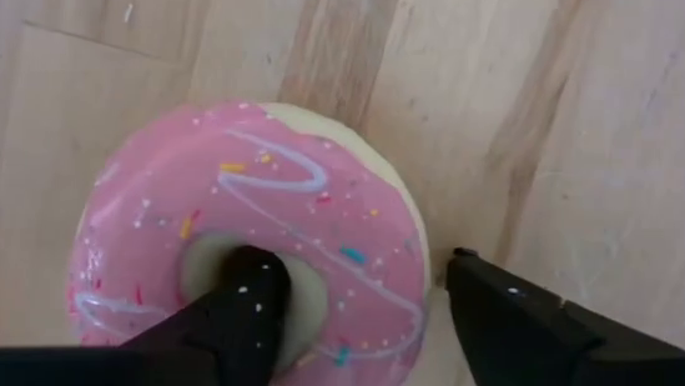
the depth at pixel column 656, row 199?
109 millimeters

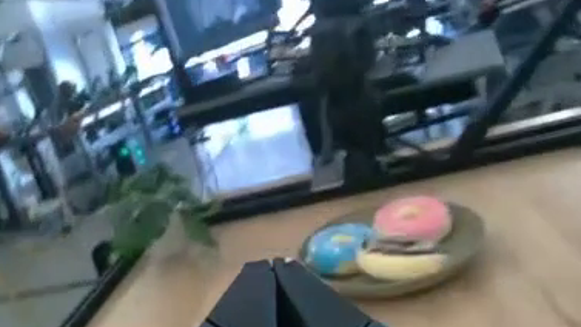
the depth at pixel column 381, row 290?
469 millimeters

